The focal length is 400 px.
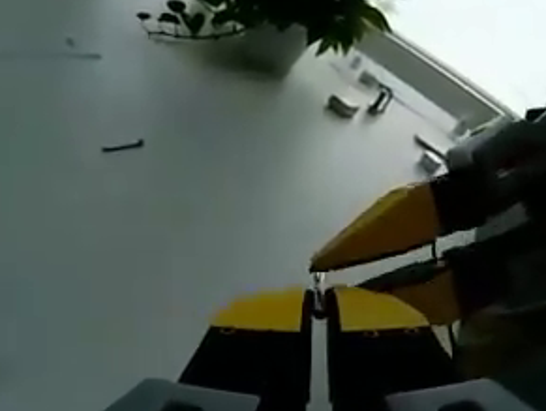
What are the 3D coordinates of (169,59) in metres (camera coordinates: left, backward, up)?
(0.175, -0.608, 0.234)

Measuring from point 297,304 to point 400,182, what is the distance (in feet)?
2.043

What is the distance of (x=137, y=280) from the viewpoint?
277 millimetres

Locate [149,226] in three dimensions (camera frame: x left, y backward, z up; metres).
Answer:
(0.104, -0.324, -0.021)

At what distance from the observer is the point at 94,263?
0.267m

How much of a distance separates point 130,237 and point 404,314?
0.255 m

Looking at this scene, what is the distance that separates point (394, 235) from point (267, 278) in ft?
0.746

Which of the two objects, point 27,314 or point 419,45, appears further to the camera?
point 419,45

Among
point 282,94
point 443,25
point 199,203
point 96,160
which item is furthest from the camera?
point 443,25

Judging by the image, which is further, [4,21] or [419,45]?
[419,45]

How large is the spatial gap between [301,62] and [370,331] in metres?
1.049

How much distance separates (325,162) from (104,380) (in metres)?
0.469

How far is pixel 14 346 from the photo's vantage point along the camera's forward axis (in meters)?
0.187

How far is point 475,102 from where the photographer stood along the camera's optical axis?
201.3 cm

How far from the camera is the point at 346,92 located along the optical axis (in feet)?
3.339

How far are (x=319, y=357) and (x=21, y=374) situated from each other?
0.216 metres

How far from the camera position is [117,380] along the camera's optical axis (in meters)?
0.211

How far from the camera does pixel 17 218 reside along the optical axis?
0.822 ft

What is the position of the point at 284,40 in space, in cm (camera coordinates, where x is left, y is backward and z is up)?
(-2.0, -75.8, 33.4)

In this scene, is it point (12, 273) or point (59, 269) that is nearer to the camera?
point (12, 273)

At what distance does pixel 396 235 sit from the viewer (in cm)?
13.2

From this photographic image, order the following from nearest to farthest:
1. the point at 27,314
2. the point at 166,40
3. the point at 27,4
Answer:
the point at 27,314 → the point at 27,4 → the point at 166,40

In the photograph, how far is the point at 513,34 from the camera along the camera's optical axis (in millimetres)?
1813
